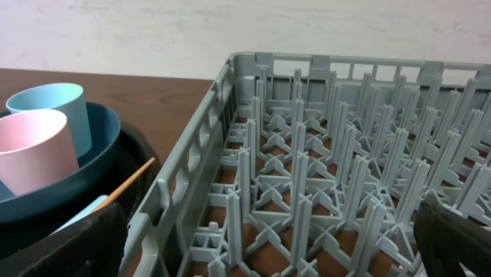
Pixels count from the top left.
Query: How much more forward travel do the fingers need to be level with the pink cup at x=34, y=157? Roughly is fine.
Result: approximately 14 cm
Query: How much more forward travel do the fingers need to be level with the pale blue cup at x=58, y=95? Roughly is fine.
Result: approximately 27 cm
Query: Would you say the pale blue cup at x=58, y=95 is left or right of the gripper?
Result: left
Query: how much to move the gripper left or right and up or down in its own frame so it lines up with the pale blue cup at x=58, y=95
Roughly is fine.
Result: 27 cm to the left, then 5 cm down
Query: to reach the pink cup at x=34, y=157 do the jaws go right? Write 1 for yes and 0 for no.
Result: 0
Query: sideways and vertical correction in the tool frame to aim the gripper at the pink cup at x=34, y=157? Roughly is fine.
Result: 21 cm to the left, then 6 cm down
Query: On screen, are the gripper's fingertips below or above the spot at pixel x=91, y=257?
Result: above
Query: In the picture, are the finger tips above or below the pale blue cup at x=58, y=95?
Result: below
